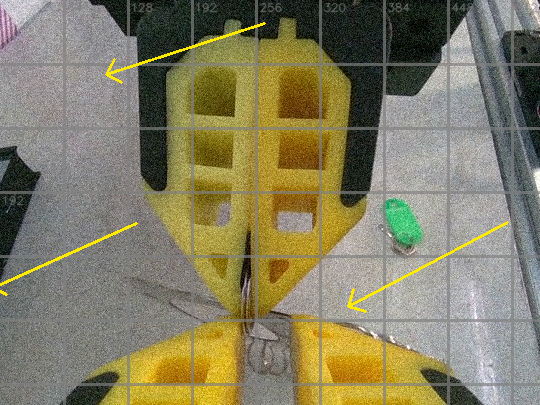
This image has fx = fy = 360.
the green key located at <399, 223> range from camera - 30.0 cm
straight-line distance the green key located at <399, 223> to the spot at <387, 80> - 20.3 cm
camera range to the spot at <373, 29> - 6.9 cm
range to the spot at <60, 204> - 35.7 cm
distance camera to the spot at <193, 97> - 7.8 cm
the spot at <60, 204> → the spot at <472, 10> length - 58.0 cm
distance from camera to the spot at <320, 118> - 8.3 cm
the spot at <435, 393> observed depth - 5.8 cm
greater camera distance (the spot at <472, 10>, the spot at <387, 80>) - the spot at <472, 10>
